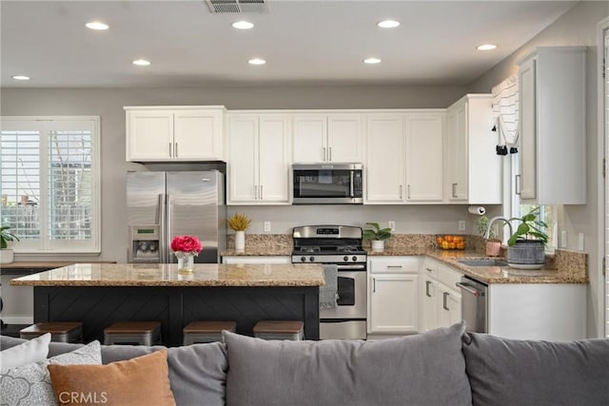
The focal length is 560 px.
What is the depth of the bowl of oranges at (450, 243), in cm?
586.3
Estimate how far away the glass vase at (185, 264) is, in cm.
393.4
